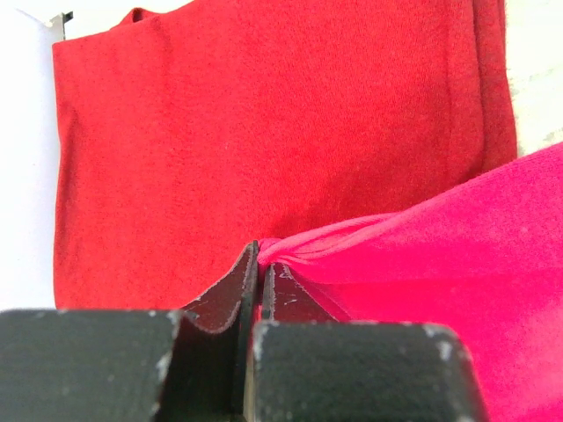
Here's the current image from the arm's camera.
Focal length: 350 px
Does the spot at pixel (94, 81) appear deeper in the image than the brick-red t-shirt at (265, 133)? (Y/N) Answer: Y
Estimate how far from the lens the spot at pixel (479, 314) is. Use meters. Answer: 0.149 meters
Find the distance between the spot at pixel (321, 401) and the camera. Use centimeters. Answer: 2.9 centimeters
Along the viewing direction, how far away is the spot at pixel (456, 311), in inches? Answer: 5.9 inches
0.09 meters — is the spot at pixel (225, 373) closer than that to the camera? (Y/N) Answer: Y
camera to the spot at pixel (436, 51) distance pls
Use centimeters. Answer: 14.7 centimeters
